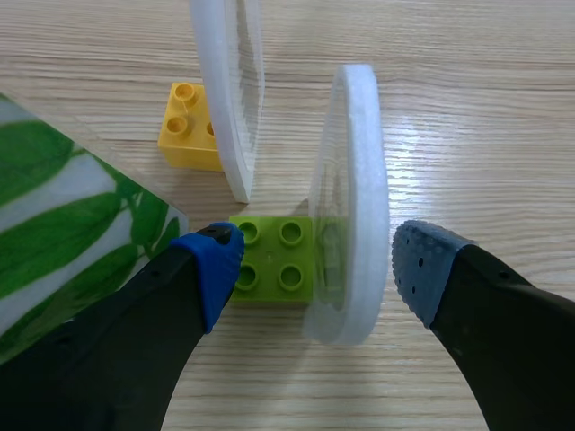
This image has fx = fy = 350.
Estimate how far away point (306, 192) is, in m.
0.161
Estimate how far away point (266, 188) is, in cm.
16.1
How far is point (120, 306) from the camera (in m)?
0.077
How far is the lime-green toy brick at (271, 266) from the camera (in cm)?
13.4
